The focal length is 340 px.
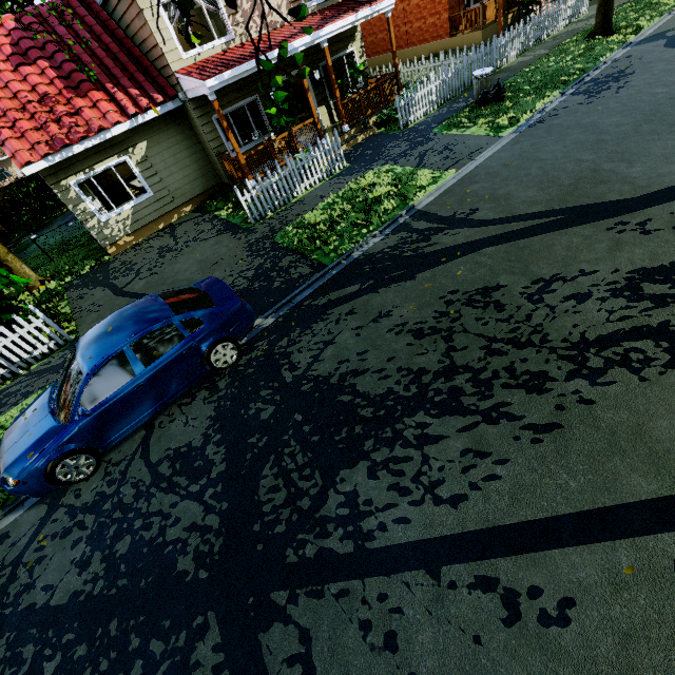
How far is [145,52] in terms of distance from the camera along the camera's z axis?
1116 cm

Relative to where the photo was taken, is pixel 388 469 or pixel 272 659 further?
pixel 388 469

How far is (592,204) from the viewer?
6344mm

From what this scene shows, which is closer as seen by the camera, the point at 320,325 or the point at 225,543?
the point at 225,543

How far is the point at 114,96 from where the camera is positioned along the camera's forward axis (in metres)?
10.6

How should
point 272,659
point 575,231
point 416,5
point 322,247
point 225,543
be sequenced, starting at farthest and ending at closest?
point 416,5 → point 322,247 → point 575,231 → point 225,543 → point 272,659

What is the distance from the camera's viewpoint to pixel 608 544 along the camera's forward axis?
9.74ft

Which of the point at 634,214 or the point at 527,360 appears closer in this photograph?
the point at 527,360

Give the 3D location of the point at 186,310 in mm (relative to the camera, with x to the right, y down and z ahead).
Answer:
(-2706, -481, 6035)

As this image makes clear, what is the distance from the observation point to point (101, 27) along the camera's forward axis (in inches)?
444

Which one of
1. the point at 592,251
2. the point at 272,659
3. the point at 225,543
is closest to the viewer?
the point at 272,659

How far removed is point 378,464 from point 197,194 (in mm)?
13060

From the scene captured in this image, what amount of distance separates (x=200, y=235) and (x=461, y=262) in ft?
27.8

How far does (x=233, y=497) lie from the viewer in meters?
4.37

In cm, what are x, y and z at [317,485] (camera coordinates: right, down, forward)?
(-24, 181, 413)

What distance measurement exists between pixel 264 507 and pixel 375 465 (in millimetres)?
1468

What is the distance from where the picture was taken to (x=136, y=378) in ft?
17.2

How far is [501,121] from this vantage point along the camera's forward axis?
1044 cm

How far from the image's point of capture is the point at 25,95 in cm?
1007

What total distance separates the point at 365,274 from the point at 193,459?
180 inches

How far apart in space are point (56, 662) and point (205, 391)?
139 inches

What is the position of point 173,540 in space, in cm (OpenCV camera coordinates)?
(-204, 253, 421)

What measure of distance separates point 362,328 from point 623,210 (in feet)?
16.6
